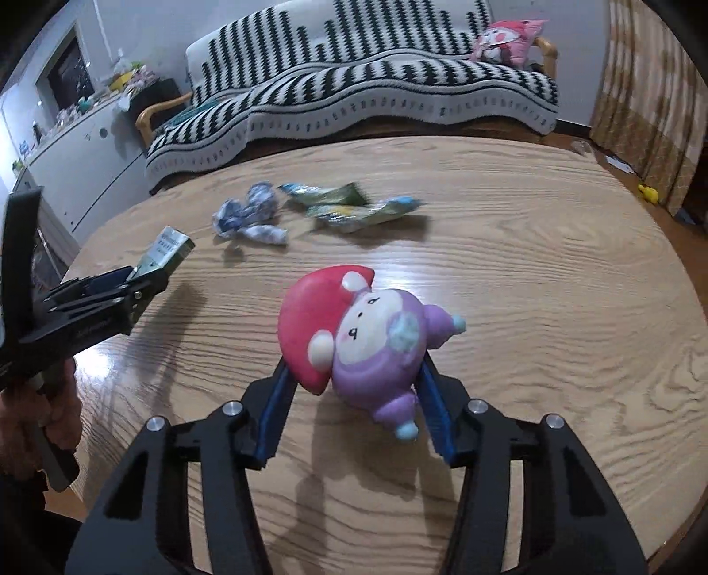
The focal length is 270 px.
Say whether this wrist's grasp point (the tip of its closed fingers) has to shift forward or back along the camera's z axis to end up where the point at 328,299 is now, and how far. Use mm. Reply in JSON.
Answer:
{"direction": "back", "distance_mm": 22}

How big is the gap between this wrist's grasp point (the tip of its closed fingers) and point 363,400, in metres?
0.038

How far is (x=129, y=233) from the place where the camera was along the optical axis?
0.369 metres

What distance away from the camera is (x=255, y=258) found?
0.241m

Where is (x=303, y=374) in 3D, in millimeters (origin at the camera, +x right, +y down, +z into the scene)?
(-19, 32, 98)

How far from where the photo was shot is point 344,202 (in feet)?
0.804

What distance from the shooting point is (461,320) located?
0.386ft

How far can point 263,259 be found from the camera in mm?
238

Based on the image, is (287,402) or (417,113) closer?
(287,402)

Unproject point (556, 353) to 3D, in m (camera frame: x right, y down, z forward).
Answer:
(0.133, 0.041, 0.139)

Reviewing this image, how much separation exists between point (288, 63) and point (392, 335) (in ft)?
4.612

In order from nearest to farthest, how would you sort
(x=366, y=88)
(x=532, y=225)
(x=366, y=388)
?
(x=366, y=388), (x=532, y=225), (x=366, y=88)

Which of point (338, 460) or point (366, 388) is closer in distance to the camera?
point (366, 388)

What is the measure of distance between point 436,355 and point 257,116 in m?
0.893

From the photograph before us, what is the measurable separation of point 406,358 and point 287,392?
0.148 feet

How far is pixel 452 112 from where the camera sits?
0.675 meters

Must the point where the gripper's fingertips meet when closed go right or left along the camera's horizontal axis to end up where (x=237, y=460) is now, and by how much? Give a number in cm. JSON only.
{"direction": "left", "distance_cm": 3.1}

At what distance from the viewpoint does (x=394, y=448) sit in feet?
0.427

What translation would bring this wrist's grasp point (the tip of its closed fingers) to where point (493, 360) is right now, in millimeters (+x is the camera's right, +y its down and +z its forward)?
(84, 7, 19)

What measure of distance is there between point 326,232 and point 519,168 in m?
0.249

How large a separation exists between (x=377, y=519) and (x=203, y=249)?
0.975 ft

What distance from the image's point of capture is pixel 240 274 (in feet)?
0.764

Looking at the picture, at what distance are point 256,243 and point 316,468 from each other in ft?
0.684

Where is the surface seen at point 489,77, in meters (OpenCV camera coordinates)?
(0.424, -0.671, 0.576)

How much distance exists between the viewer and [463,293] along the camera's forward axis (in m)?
0.180

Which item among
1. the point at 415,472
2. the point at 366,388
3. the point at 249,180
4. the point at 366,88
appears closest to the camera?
the point at 366,388

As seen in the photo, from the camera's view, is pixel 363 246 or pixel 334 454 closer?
pixel 334 454
